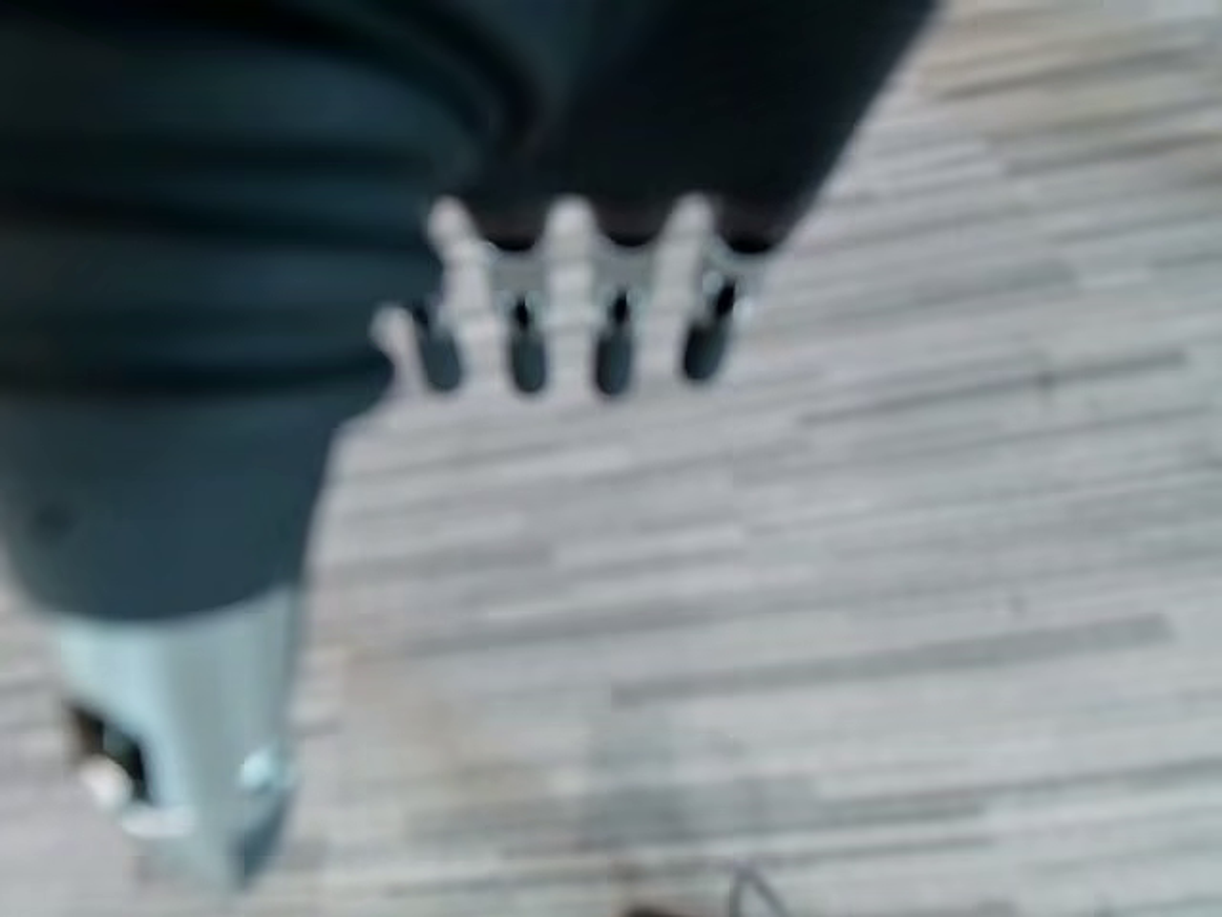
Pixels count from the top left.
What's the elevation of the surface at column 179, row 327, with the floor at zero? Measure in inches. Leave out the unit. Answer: 25.3
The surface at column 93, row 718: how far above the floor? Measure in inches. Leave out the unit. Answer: 23.5
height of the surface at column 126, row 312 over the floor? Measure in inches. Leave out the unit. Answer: 25.4
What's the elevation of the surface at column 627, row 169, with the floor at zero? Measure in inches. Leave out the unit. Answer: 24.8
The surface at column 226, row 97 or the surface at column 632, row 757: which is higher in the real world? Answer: surface at column 226, row 97
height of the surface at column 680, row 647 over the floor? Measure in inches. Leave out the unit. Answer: 0.0
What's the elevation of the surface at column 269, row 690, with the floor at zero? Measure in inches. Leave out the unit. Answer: 22.8
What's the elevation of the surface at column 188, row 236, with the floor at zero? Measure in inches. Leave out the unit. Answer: 25.6
